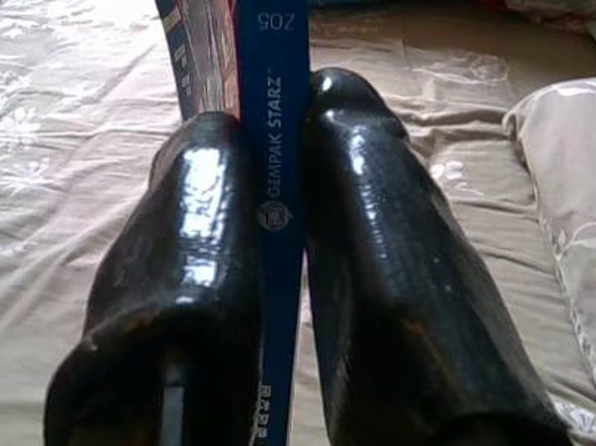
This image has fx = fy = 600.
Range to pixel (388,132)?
7.8 cm

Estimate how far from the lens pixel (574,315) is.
54.2 cm

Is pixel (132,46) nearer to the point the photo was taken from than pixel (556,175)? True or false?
false

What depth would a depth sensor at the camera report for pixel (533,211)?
68.2 cm

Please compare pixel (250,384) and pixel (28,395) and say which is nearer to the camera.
pixel (250,384)

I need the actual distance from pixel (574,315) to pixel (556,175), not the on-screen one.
15.5 cm

